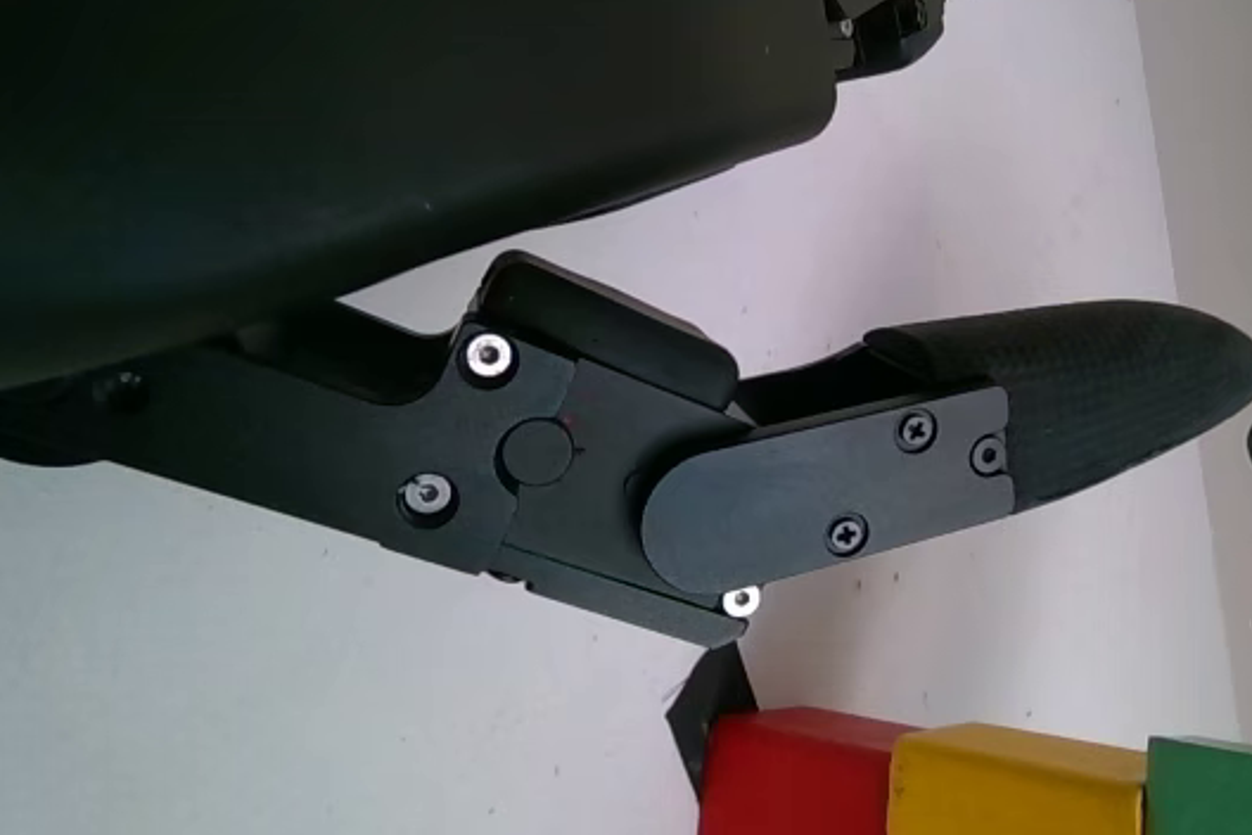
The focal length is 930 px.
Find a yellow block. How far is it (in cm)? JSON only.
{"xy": [1006, 819], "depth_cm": 16.4}
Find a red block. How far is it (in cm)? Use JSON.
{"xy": [795, 776], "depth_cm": 18.8}
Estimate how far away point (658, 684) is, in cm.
19.1
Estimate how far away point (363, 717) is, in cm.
14.2
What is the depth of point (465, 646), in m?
0.156
